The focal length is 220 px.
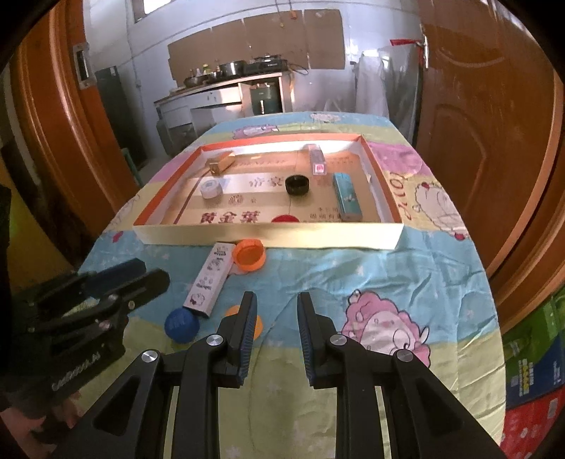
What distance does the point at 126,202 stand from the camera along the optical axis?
33.9cm

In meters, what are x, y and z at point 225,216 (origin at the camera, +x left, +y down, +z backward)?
(0.065, -0.030, -0.257)

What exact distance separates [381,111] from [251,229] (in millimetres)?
1420

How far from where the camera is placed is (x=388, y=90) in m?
1.19

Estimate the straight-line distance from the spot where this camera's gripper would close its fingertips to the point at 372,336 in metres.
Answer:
0.08

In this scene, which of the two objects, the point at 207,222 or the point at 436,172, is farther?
the point at 436,172

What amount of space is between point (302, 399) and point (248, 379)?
1.60 inches

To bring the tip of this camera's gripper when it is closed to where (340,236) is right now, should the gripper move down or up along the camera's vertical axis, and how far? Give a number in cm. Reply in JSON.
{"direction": "up", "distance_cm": 4.1}

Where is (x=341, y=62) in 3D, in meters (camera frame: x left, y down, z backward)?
(-0.574, -1.633, -1.423)

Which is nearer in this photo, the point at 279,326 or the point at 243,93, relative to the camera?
the point at 279,326

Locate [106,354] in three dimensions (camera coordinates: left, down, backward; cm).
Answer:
(7.6, 5.0, -6.4)

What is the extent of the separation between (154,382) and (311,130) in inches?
19.64

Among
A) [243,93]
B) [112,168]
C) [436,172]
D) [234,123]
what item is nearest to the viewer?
[112,168]

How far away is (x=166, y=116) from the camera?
1.62 m

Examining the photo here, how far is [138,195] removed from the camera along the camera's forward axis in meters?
0.34

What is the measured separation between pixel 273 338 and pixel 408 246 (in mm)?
156

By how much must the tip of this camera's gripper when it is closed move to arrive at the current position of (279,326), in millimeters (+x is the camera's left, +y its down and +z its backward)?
(0, 29, -30)

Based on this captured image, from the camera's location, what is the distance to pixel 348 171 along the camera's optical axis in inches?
11.54

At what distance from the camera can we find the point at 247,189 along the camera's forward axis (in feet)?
0.94

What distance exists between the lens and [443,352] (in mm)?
118

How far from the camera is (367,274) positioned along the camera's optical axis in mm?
178

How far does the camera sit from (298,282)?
0.18 m

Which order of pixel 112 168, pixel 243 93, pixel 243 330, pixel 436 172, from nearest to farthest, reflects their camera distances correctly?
pixel 243 330 → pixel 112 168 → pixel 436 172 → pixel 243 93

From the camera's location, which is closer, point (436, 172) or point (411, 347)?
point (411, 347)

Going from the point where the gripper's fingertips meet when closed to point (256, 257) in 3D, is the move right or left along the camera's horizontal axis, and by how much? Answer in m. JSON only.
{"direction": "left", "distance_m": 0.022}

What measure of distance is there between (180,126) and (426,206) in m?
2.14

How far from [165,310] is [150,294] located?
0.07 m
